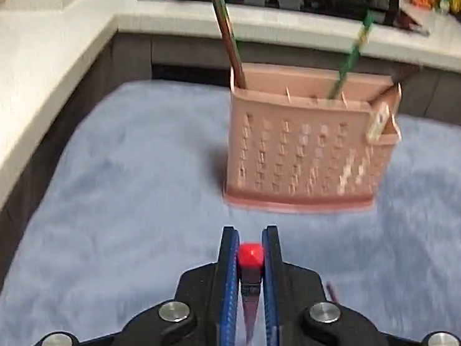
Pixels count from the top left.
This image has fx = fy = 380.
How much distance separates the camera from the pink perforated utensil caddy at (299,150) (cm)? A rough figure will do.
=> 39 centimeters
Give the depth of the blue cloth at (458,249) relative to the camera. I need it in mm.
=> 392 millimeters
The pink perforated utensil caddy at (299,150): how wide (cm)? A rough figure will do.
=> 18 centimeters
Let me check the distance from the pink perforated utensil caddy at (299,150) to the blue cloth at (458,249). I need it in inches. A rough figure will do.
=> 9 inches
